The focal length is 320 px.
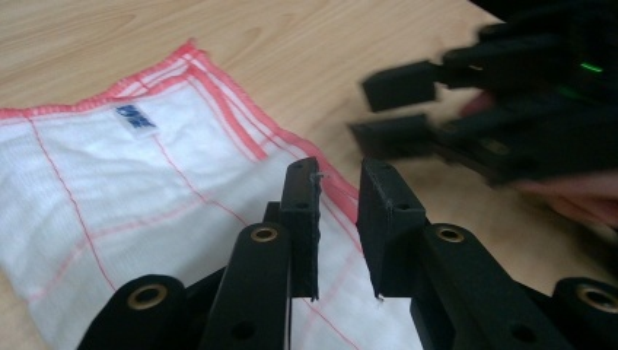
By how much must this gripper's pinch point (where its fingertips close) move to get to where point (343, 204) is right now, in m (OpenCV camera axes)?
(0.010, 0.009, 0.066)

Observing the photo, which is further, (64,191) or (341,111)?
(341,111)

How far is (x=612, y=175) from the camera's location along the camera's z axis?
5.14 inches

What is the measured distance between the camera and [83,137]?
0.17 metres

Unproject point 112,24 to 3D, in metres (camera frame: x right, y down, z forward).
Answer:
(-0.141, -0.109, 0.226)

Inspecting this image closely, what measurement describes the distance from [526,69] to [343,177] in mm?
107

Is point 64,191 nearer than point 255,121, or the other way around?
point 64,191

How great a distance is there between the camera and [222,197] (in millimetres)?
170

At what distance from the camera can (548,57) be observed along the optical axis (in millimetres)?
146

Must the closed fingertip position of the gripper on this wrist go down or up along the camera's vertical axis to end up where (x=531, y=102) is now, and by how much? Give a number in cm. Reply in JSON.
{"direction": "up", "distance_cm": 3.6}

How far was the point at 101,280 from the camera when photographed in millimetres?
139

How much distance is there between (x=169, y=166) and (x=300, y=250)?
0.404ft

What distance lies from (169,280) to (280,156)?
0.13 meters

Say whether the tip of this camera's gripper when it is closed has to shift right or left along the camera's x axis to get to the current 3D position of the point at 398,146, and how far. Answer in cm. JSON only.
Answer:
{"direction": "right", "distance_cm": 3.2}

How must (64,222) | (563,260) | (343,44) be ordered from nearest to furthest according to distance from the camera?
(64,222) < (563,260) < (343,44)

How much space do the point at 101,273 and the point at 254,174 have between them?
0.09m

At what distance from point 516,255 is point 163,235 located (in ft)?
0.64

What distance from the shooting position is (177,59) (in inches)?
8.53

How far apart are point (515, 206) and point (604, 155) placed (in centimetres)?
10.2

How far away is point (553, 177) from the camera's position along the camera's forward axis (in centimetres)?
11.7

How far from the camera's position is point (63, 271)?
139 millimetres

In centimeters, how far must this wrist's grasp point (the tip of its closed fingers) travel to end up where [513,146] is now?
7.0

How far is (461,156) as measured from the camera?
0.432ft

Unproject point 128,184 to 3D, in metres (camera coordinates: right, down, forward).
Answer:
(-0.094, 0.005, 0.165)

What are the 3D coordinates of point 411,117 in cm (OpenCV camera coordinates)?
(4.7, -2.7, 14.5)

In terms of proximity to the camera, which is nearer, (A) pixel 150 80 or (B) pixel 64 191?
(B) pixel 64 191

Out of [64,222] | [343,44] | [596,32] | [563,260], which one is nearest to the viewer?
[596,32]
